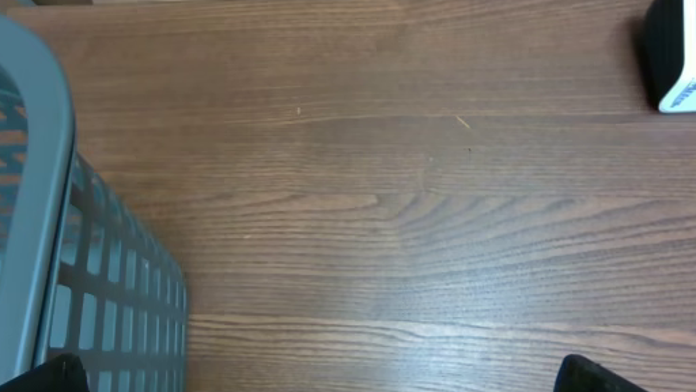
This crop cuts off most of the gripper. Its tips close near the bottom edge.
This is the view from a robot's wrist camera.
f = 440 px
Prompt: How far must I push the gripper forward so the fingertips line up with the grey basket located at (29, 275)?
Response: Something like 0.055 meters.

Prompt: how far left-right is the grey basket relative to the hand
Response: Looks like 0.096 meters to the left.

